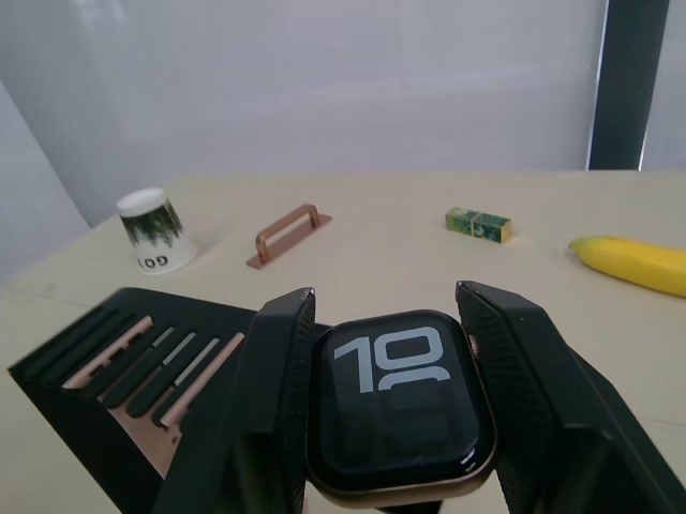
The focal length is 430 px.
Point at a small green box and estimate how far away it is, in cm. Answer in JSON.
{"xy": [478, 225], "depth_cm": 45.4}
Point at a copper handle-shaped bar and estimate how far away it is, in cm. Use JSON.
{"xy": [286, 236], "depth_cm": 53.8}
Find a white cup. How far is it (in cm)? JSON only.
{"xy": [152, 229], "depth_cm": 50.4}
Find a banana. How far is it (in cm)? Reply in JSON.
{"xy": [629, 265], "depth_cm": 34.7}
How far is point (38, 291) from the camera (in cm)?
54.1
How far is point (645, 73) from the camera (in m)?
0.588
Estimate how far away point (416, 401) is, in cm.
7.7
